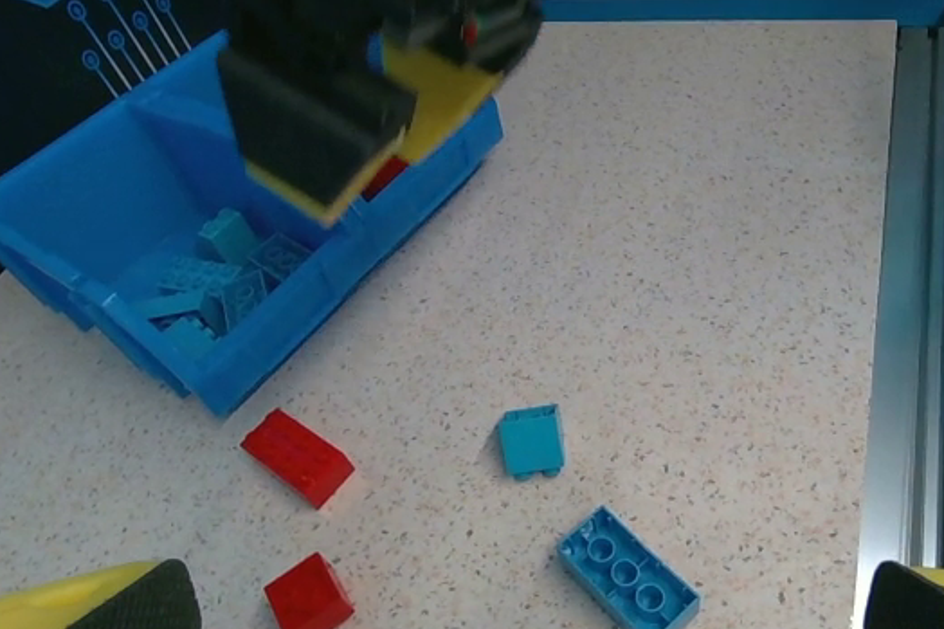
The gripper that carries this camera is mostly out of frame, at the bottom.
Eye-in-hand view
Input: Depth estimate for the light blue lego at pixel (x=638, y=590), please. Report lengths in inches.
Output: roughly 12.5 in
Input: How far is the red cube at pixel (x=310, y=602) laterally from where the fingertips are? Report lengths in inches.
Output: left: 4.2 in
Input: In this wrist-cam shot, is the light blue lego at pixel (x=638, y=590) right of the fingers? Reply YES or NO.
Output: YES
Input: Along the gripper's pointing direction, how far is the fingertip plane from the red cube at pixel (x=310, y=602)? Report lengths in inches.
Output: roughly 7.0 in
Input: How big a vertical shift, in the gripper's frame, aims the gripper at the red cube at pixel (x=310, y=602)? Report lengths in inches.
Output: down: 7.6 in
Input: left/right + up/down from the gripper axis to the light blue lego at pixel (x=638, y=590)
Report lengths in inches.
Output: right: 1.9 in; down: 6.7 in
